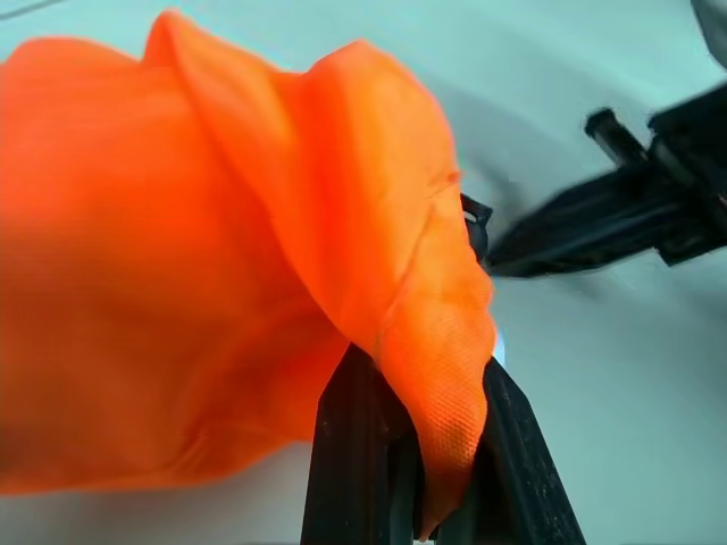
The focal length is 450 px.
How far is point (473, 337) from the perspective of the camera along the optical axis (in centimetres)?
6.5

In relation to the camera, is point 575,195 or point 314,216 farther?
point 575,195

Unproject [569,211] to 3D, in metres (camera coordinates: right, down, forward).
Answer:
(0.079, -0.024, 0.172)

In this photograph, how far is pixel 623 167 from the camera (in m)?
0.176

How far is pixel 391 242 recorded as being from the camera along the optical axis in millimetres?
65

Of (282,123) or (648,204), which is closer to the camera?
(282,123)

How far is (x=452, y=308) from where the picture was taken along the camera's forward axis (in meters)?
0.065

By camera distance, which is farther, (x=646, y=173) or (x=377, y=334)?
(x=646, y=173)

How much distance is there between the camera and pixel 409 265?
64 mm

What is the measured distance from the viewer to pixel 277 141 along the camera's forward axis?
84 millimetres

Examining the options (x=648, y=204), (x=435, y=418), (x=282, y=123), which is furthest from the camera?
(x=648, y=204)

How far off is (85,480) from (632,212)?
7.61 inches

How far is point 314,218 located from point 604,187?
0.143 metres

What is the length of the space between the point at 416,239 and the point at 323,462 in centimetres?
3.4

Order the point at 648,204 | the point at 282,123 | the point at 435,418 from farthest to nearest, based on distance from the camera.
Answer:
the point at 648,204
the point at 282,123
the point at 435,418

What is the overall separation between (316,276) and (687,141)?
0.148m

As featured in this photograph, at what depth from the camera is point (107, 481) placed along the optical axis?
11.0 centimetres

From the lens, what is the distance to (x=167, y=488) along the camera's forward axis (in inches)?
4.39

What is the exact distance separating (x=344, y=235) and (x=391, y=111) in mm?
24

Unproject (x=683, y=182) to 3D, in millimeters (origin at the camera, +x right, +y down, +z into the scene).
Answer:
(114, -33, 158)

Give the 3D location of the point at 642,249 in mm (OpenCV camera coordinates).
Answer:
(108, -10, 173)

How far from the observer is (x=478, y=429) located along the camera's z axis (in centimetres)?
6.2
